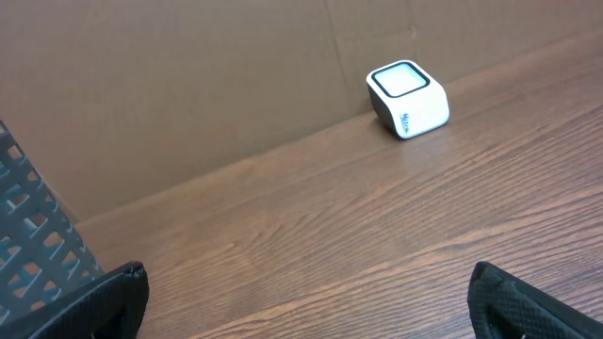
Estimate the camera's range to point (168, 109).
0.597 metres
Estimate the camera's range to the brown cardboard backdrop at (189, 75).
0.572 metres
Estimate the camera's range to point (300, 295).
0.302 metres
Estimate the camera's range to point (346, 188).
0.429 metres
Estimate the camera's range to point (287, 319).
0.283 metres
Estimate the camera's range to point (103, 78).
0.558 metres
